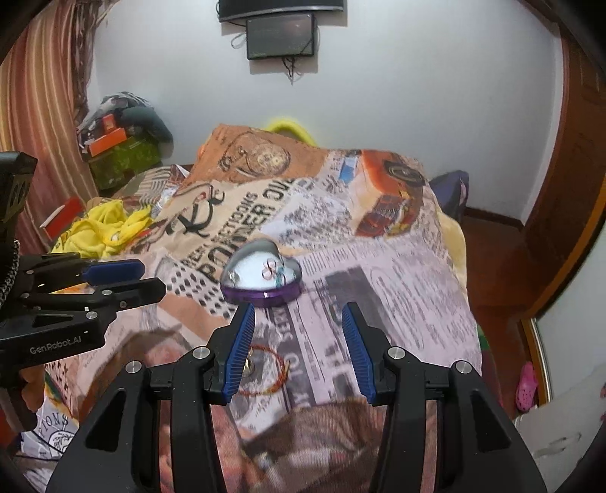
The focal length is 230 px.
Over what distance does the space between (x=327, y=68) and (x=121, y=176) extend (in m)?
1.493

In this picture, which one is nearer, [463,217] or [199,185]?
[199,185]

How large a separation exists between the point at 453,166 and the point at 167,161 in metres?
2.149

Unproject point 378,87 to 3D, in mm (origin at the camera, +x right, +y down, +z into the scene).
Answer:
(484, -950, 1054)

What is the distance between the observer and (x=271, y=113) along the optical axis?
4.227 feet

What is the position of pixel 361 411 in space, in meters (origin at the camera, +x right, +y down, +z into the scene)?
(0.060, 0.144, 0.168)

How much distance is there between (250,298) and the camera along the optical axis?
0.867 ft

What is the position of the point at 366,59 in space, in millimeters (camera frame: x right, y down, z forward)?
(399, -1083, 952)

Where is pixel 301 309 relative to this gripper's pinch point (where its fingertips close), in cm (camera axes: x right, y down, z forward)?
(0.6, 3.2, 14.2)

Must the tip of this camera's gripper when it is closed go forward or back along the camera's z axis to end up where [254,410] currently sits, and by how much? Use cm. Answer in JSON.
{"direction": "forward", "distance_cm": 4.3}

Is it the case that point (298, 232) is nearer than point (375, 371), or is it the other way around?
point (375, 371)

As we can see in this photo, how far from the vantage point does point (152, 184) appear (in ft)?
3.141

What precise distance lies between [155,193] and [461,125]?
179.0cm

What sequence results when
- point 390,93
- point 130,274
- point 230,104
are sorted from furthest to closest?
point 230,104, point 390,93, point 130,274

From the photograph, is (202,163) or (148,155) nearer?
(202,163)

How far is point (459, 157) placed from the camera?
1199 millimetres

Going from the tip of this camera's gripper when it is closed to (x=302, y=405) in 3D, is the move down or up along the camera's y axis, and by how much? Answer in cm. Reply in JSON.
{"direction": "down", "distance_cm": 10.3}

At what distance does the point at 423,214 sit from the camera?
18.02 inches

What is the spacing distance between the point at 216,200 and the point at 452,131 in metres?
1.495

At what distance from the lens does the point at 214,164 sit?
643 mm

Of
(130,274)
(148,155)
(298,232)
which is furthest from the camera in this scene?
(148,155)

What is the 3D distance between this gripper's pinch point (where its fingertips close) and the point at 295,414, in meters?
0.117

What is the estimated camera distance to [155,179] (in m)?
0.974

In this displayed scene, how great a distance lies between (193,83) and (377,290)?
166.8 cm

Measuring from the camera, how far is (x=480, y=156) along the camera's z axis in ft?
3.740

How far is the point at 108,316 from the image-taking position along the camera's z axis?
0.097 metres

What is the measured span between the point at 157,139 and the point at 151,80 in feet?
1.614
